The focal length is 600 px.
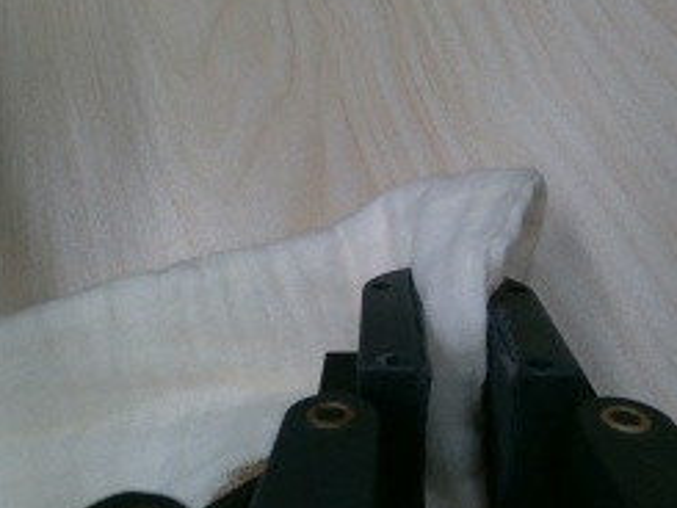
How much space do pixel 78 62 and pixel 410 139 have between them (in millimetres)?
93

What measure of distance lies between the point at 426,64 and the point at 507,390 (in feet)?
0.308

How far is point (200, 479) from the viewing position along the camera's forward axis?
0.094 metres

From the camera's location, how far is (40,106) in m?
0.162

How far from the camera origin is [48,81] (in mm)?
165

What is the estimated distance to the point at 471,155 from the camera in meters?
0.131

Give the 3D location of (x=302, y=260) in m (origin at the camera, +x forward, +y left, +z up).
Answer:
(0.104, 0.006, -0.001)

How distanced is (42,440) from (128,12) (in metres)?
0.117

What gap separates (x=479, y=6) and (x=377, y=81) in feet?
0.106

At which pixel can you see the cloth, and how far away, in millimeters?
(75,412), 106 millimeters

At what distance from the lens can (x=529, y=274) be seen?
0.114 meters

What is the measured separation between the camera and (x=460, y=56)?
142 millimetres

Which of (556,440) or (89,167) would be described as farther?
(89,167)

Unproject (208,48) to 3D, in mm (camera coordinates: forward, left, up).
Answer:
(159, 33, 53)

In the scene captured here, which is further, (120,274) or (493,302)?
(120,274)

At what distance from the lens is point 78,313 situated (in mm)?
115

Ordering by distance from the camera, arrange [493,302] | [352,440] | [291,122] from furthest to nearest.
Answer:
[291,122] → [493,302] → [352,440]

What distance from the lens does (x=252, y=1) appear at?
0.162 meters
